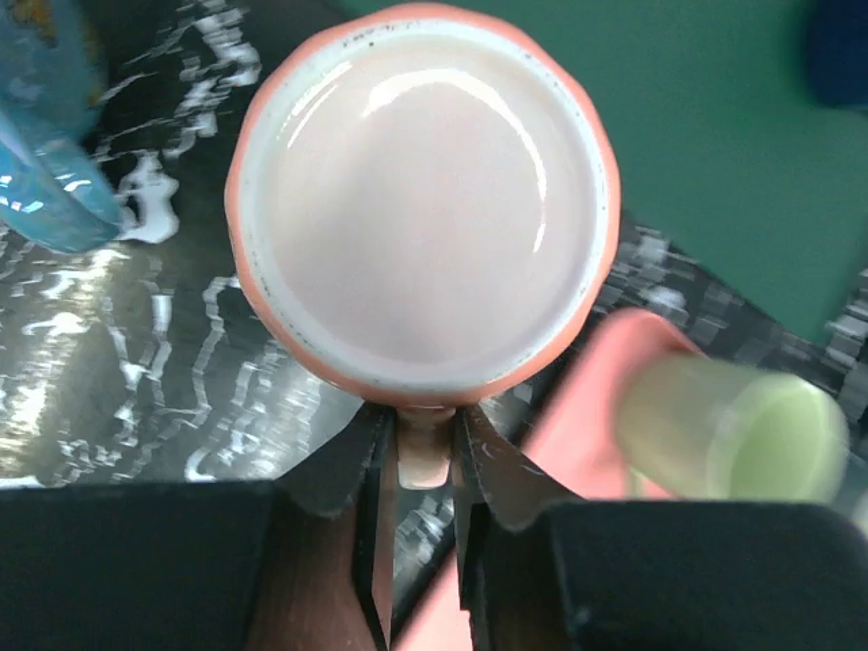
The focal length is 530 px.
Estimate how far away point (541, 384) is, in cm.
32.0
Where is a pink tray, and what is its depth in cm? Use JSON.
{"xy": [571, 444], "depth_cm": 33.0}
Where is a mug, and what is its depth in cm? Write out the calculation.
Position in the image: (423, 190)
Edge pixels: (284, 64), (562, 349)
Size in pixels = √((562 − 284)² + (349 − 64)²) = 398 px
True size ≈ 7.9 cm
Depth = focal length × true size / size in pixels = 530 × 7.9 / 398 = 10.5 cm
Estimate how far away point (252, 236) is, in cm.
10.2
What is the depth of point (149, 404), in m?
0.246
